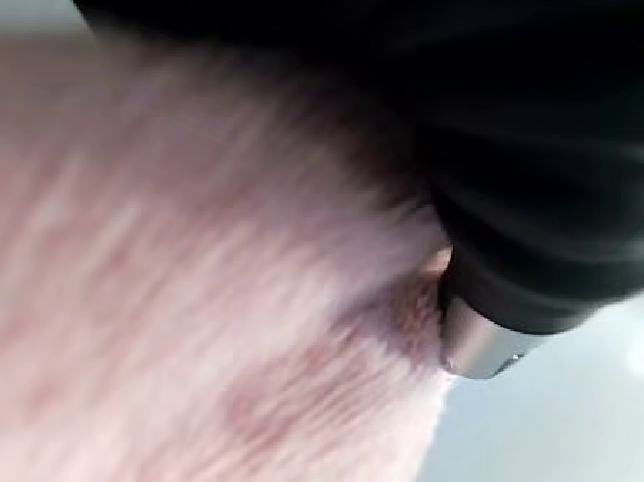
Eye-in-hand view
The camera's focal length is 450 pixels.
When you look at this picture and think about how far things are from the camera, which would you say is nearer, the spot at (x=33, y=204) or the spot at (x=500, y=29)?
Looks like the spot at (x=500, y=29).
the spot at (x=479, y=7) vs the spot at (x=324, y=97), which is further away
I'd go with the spot at (x=324, y=97).
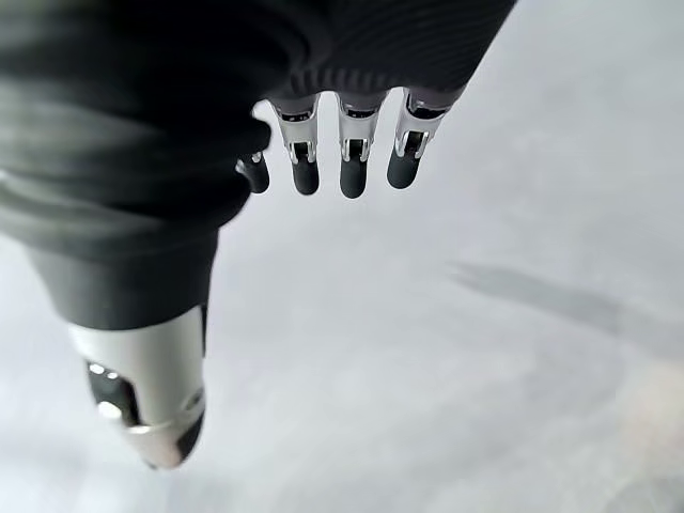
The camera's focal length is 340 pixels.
When you look at this picture and think about how far things are from the camera, which would you say is nearer, the spot at (x=330, y=385) or the spot at (x=135, y=217)?
Looks like the spot at (x=135, y=217).
the spot at (x=424, y=73) vs the spot at (x=435, y=475), which is further away
I'd go with the spot at (x=435, y=475).
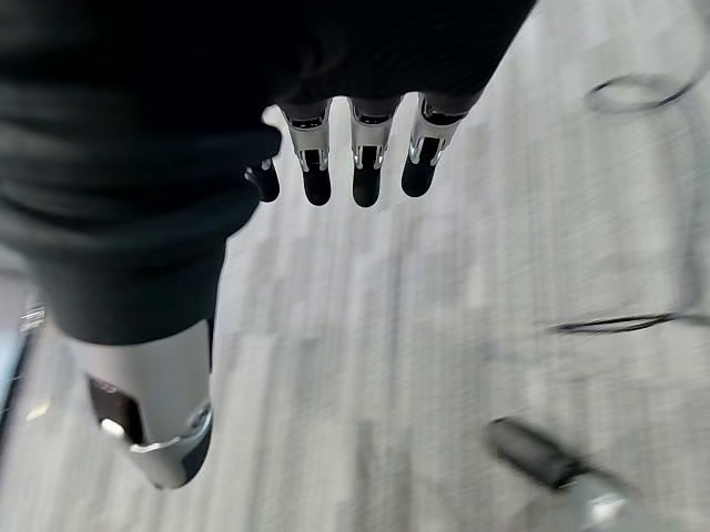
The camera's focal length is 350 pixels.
When you look at this picture and think about how far things are from the camera, which would you say is nearer, the spot at (x=689, y=258) or the spot at (x=318, y=129)?
Looks like the spot at (x=318, y=129).
the spot at (x=597, y=297) vs the spot at (x=429, y=320), which is further away
I'd go with the spot at (x=429, y=320).
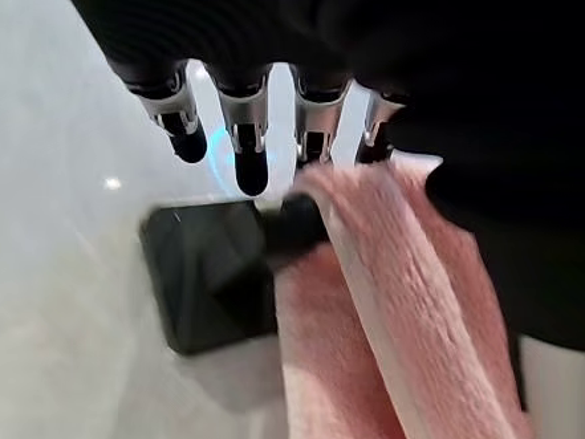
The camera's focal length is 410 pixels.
When you look at this picture and think about how far things are from the camera, which would you say is nearer, the spot at (x=523, y=287) or the spot at (x=141, y=5)?
Looks like the spot at (x=523, y=287).
the spot at (x=545, y=373) vs the spot at (x=321, y=84), which is further away
I'd go with the spot at (x=321, y=84).
